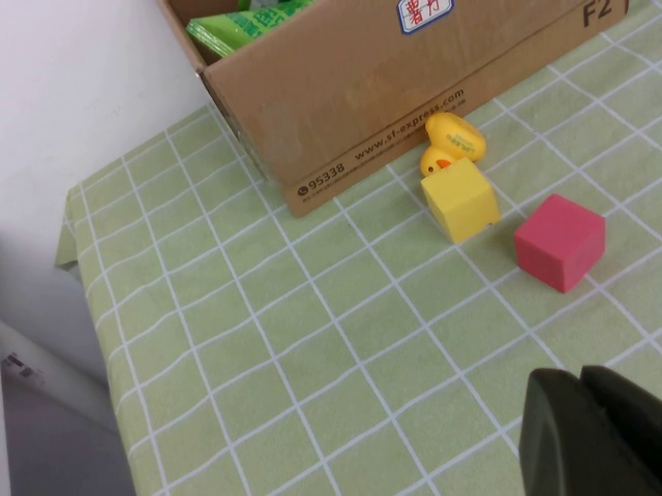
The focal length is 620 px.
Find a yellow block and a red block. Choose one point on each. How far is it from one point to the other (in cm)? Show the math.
Yellow block: pixel (460, 196), depth ≈ 41.6 cm
Red block: pixel (560, 242), depth ≈ 37.4 cm
Difference in the image plane ≈ 5.9 cm
Depth difference = 41.6 - 37.4 = 4.2 cm
Straight-line distance = √(difference in the image plane² + depth difference²) = √(5.9² + 4.2²) = 7.2 cm
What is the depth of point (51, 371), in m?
0.701
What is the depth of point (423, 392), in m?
0.388
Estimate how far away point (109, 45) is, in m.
0.565
